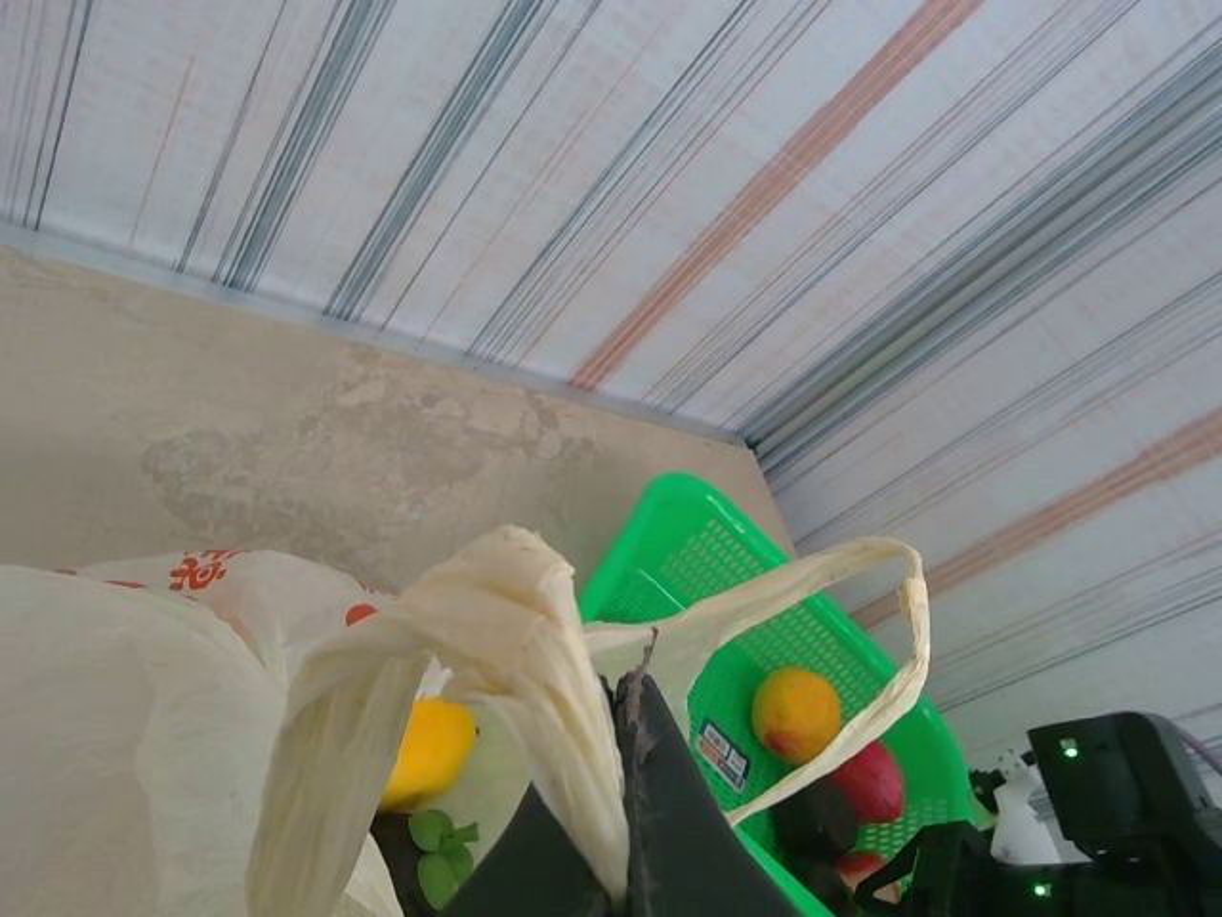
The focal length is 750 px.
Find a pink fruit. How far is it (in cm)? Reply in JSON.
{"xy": [871, 782], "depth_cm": 59.3}
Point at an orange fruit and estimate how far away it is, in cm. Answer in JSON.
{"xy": [795, 707], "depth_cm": 59.0}
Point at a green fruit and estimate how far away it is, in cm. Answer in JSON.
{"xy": [434, 874], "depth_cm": 34.2}
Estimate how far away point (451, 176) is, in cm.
55.4
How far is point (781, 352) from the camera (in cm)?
84.8
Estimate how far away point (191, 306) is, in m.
0.521
